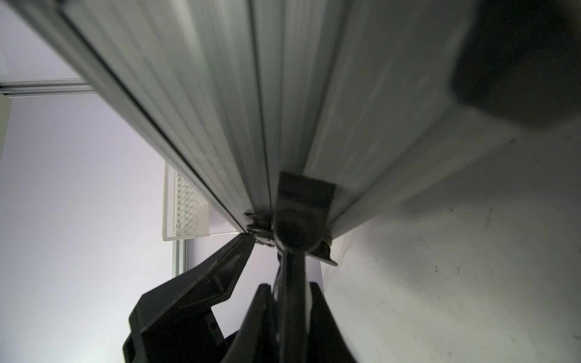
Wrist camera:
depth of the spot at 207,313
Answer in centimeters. It's about 17.9 cm away.
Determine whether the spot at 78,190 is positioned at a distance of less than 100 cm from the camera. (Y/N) Y
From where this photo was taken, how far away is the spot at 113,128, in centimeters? About 66.0 cm.
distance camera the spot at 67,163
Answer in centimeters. The depth is 63.0 cm.
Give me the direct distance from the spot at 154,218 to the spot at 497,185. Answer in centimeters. Best guess: 72.8 cm.
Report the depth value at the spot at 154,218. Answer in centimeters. Depth: 61.2 cm.
